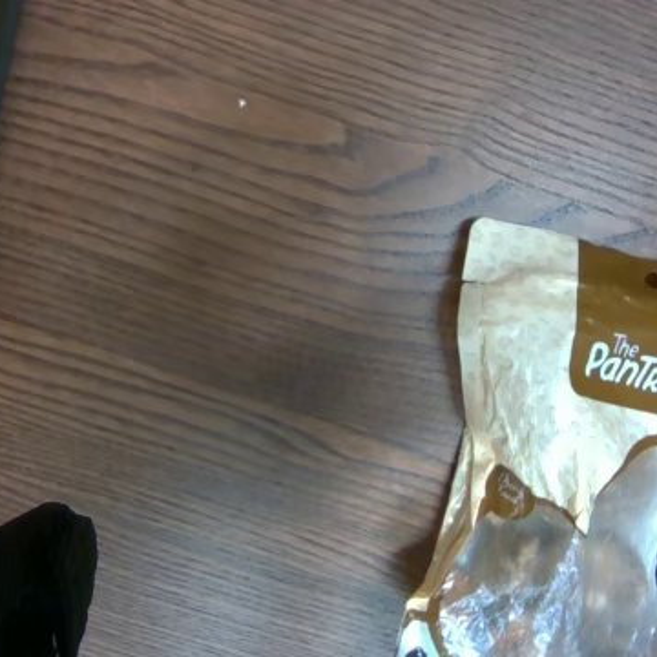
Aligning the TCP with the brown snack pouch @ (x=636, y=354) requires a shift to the right.
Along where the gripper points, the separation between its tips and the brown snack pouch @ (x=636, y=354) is 0.130 meters.
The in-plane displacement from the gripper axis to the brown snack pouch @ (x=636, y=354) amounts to 0.103 meters right and 0.037 meters down.
